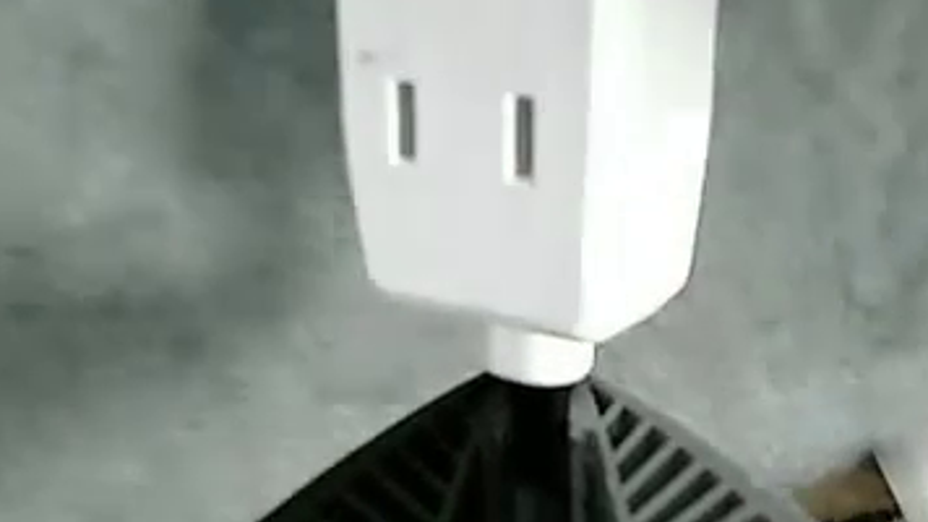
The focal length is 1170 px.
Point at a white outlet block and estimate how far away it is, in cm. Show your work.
Position in the image: (520, 32)
Opposite edges: (340, 56), (712, 56)
Size in the image = 712 − 340 = 372 px
Real size ≈ 3.3 cm
Distance = focal length × real size ÷ size in the image = 1170 × 3.3 ÷ 372 = 10.4 cm
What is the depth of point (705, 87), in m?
0.110
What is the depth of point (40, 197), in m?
0.137
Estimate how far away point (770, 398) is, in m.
0.199
